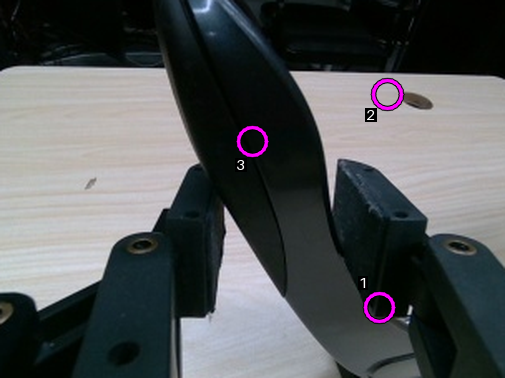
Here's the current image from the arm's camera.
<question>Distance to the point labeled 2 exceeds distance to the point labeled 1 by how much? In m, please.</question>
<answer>0.44 m.</answer>
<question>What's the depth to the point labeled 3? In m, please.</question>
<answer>0.07 m.</answer>
